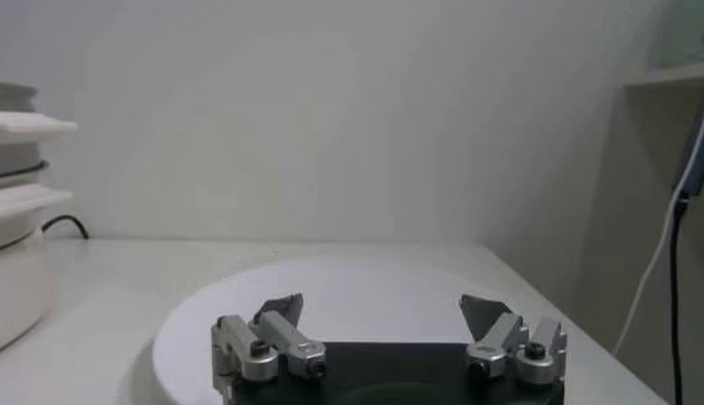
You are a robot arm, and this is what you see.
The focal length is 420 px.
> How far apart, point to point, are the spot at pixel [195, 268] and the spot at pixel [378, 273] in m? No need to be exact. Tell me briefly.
Close to 0.24 m.
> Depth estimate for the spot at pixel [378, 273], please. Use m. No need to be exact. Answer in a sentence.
The camera is 0.50 m from the spot at pixel [378, 273].
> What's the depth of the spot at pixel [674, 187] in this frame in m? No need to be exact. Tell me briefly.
Roughly 0.49 m from the viewpoint.
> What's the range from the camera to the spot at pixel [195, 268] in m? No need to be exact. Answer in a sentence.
Its depth is about 0.55 m.
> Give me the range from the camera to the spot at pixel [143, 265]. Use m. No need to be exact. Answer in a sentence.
The spot at pixel [143, 265] sits about 0.56 m away.
